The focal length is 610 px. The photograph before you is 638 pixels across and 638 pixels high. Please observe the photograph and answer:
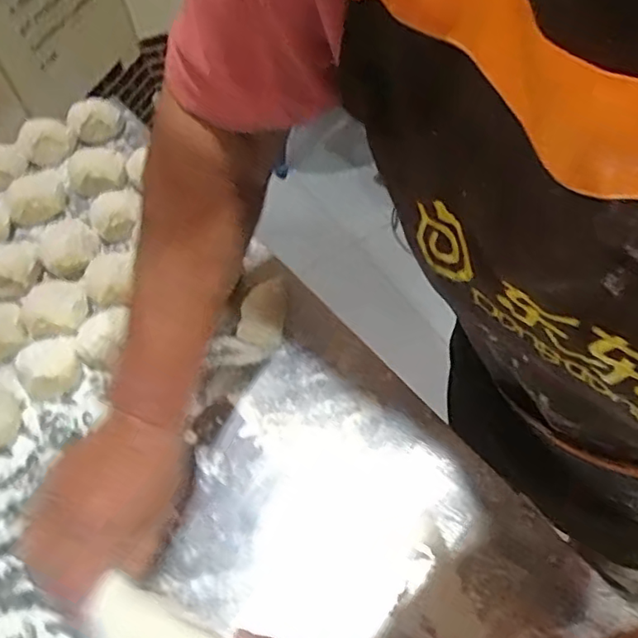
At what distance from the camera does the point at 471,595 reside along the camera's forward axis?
40.7 cm

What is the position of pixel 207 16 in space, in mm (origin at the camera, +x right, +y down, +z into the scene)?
(-52, -142, 301)

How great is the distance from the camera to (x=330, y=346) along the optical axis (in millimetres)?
523

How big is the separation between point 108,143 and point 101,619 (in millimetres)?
474

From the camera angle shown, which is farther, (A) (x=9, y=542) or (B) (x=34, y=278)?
(B) (x=34, y=278)

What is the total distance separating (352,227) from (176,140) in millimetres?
1300

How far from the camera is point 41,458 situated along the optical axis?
490 millimetres

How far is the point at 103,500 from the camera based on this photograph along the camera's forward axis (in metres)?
0.392

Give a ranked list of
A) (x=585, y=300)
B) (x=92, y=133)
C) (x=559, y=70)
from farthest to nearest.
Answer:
(x=92, y=133), (x=585, y=300), (x=559, y=70)

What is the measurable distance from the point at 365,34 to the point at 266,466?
32.5 cm

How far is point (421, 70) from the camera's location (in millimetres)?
237

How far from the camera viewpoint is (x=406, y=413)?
19.27 inches

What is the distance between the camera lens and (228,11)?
0.950ft

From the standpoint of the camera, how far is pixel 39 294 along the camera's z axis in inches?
21.38

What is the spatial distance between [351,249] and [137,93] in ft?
2.096

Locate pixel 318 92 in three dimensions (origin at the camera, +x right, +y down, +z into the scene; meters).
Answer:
(0.001, -0.112, 0.311)

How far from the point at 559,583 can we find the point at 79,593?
12.32 inches

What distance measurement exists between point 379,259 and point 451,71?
4.795ft

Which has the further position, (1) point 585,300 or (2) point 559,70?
(1) point 585,300

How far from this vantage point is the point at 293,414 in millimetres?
492

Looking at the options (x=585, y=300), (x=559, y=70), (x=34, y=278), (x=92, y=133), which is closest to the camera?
(x=559, y=70)

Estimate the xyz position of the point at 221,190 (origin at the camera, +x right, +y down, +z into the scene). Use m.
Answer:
(-0.058, -0.077, 0.381)
